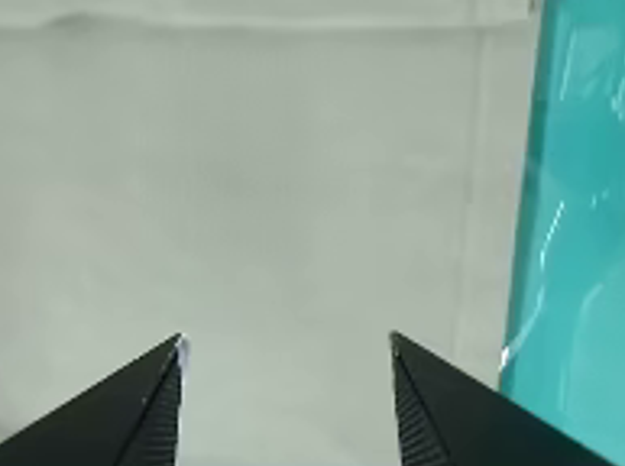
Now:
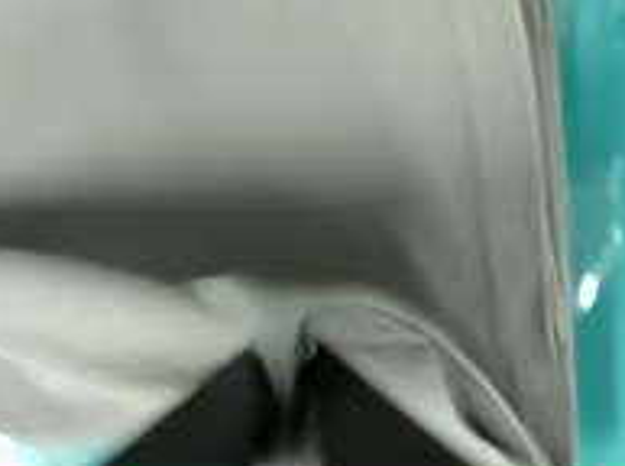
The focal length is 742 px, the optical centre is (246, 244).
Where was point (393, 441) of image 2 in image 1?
on the gripper
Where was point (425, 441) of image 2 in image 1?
on the gripper
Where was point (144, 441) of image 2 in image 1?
on the gripper
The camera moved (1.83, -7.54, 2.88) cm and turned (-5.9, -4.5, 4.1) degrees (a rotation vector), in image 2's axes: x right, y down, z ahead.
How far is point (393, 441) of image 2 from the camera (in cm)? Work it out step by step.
Same point in image 1: it moves with the camera, so can't triangulate
Depth by eye ≈ 11.5 cm
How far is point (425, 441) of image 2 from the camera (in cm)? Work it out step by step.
Same point in image 1: it moves with the camera, so can't triangulate
Depth by eye ≈ 11.6 cm
